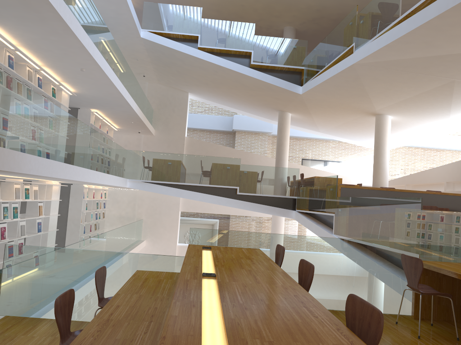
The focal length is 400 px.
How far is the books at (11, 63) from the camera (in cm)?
631.4
